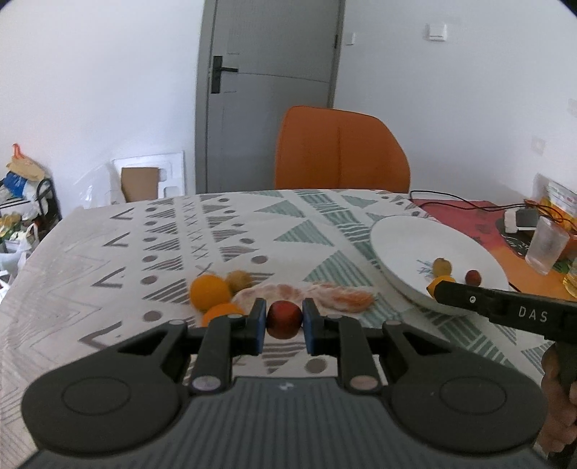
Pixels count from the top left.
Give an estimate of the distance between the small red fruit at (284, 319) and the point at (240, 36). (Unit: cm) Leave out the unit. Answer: 166.0
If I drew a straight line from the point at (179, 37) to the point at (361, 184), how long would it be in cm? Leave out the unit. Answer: 131.8
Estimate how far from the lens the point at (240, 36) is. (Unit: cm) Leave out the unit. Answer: 121.3
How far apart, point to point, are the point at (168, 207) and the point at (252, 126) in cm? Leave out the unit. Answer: 130.4
